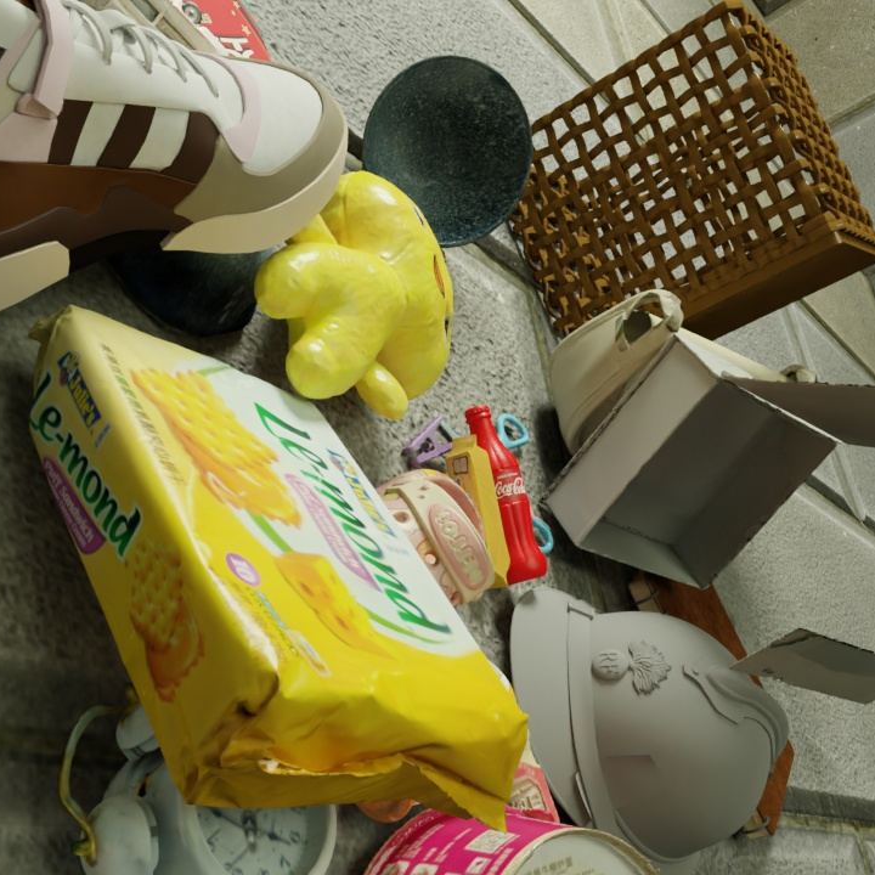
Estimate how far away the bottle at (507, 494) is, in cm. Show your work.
Endpoints: (488, 405), (531, 579)
Physical size ≈ 11.8 cm
Size in pixels = √((531 − 488)² + (579 − 405)²) = 179 px
Focal length ≈ 1120 px
Distance = focal length × physical size / size in pixels = 1120 × 11.8 / 179 = 73.8 cm
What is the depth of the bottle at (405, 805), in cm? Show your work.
Endpoints: (507, 678), (371, 819)
Physical size ≈ 9.8 cm
Size in pixels = √((507 − 371)² + (819 − 678)²) = 196 px
Distance = focal length × physical size / size in pixels = 1120 × 9.8 / 196 = 56.0 cm
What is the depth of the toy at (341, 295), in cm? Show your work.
Endpoints: (375, 174), (375, 412)
Physical size ≈ 13.3 cm
Size in pixels = 412 − 174 = 238 px
Distance = focal length × physical size / size in pixels = 1120 × 13.3 / 238 = 62.6 cm
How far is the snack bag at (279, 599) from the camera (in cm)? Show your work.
Endpoints: (59, 310), (392, 799)
Physical size ≈ 24.1 cm
Size in pixels = √((392 − 59)² + (799 − 310)²) = 592 px
Distance = focal length × physical size / size in pixels = 1120 × 24.1 / 592 = 45.6 cm
